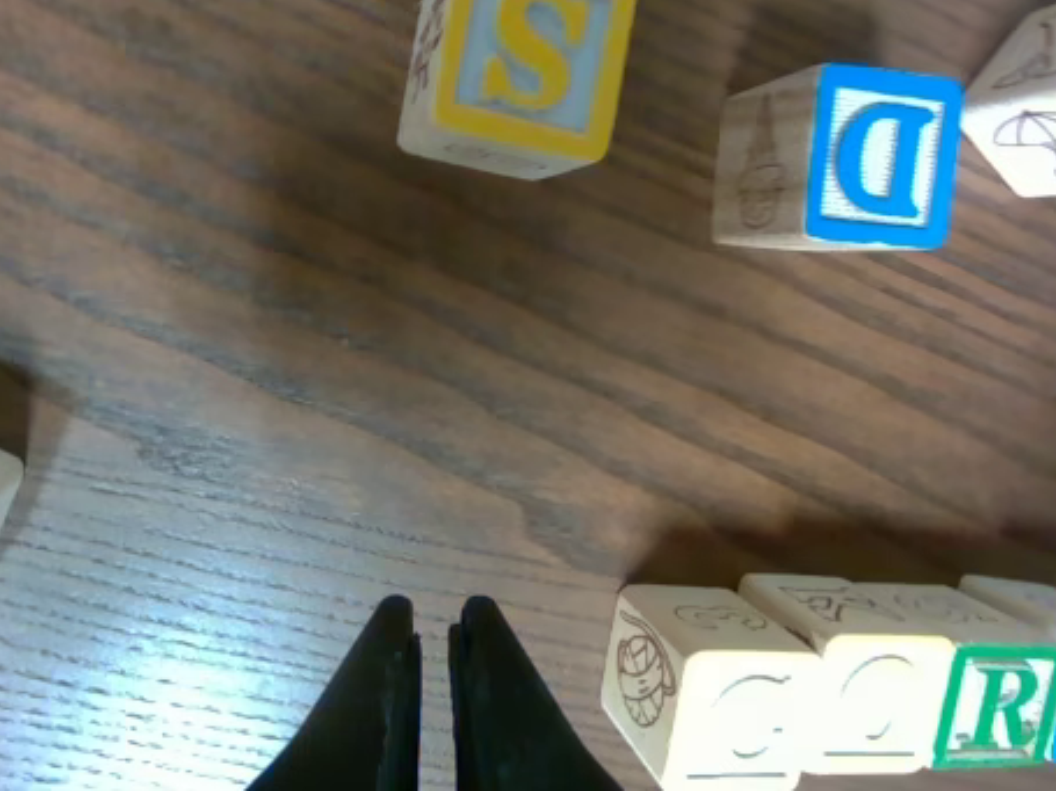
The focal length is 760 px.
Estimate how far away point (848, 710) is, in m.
0.149
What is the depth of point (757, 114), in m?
0.145
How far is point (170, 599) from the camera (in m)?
0.150
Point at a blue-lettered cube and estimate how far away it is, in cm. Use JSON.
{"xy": [836, 161], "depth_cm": 13.1}
